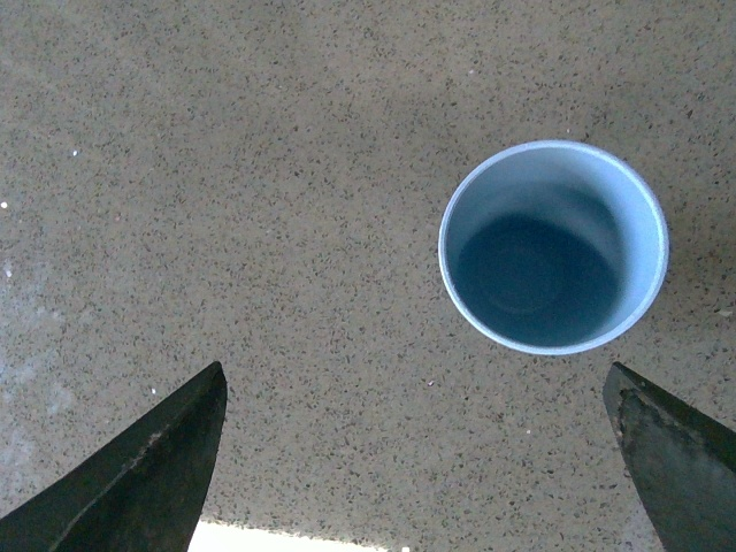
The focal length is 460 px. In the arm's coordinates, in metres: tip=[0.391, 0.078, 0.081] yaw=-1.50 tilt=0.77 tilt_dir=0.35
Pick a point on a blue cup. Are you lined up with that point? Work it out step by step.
Blue cup: pixel (556, 242)
Going straight down, the gripper lands at: (454, 382)
Gap right in the image ≈ 0.060 m
Gap up in the image ≈ 0.078 m
Image right, in the arm's axes = (cos(yaw), sin(yaw)) = (cos(-1.50), sin(-1.50)) = (0.071, -0.997)
Image up, in the arm's axes = (-sin(yaw), cos(yaw)) = (0.997, 0.071)
Move = gap right × image right + gap up × image up = 0.060 × (0.071, -0.997) + 0.078 × (0.997, 0.071) = (0.082, -0.054) m
Target = tip + move = (0.391, 0.078) + (0.082, -0.054) = (0.473, 0.024) m
Distance to move = √(0.082² + (-0.054)²) = 0.098 m
Lined up (within 0.02 m)? 0.098 ≥ 0.02, so no
